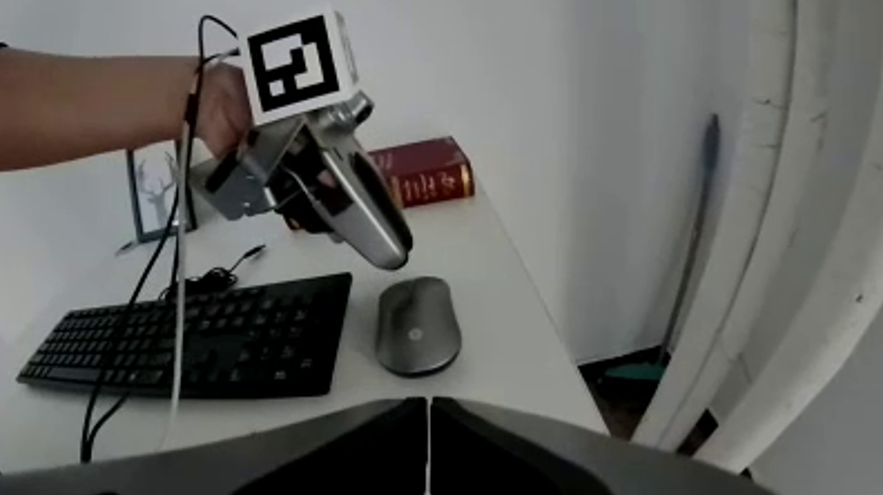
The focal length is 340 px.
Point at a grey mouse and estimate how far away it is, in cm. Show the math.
Location: (415, 324)
Edges: (375, 337), (456, 319)
Apparent size = sqrt((456 - 375)^2 + (337 - 319)^2) = 83 px
True size: about 6.2 cm
Depth = focal length * true size / apparent size = 340 * 6.2 / 83 = 25.4 cm
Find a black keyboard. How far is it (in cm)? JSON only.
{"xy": [197, 337], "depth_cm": 25.7}
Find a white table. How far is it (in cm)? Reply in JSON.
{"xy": [487, 275], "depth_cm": 30.7}
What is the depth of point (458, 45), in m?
0.53
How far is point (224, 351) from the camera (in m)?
0.24
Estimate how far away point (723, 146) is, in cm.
59.3
